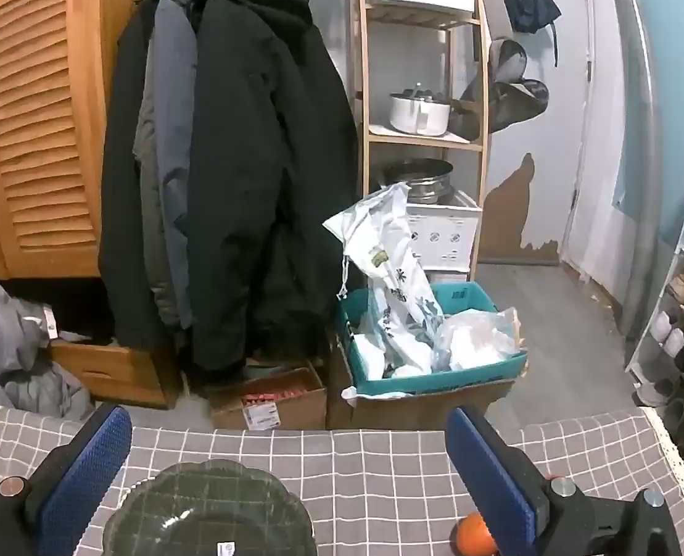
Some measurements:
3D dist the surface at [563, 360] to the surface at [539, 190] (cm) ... 89
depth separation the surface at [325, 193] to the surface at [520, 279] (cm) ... 107
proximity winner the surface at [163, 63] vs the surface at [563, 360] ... surface at [163, 63]
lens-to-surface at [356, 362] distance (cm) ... 66
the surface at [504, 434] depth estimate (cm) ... 48
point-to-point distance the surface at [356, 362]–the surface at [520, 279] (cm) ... 138
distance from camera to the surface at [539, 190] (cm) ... 169
